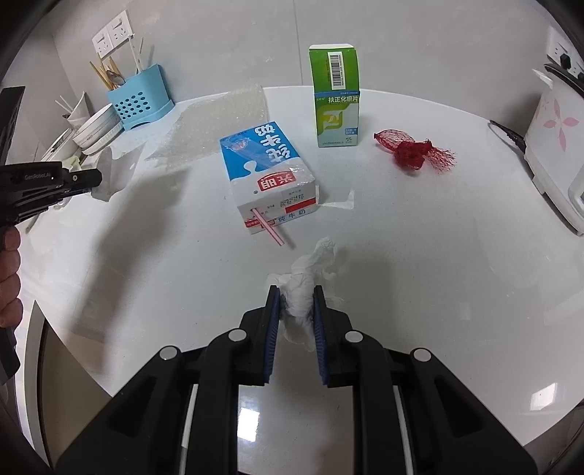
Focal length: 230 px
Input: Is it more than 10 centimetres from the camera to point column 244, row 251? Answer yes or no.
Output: Yes.
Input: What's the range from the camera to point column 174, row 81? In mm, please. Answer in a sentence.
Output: Relative to the camera, point column 174, row 81 sits at a depth of 373 millimetres.
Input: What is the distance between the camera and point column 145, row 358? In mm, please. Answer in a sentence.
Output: The estimated depth of point column 145, row 358 from the camera is 138 millimetres.
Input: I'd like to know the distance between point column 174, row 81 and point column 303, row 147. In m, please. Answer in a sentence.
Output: Going straight from point column 174, row 81 to point column 303, row 147 covers 0.412 metres.
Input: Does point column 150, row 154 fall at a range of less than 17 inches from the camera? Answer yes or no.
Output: Yes.
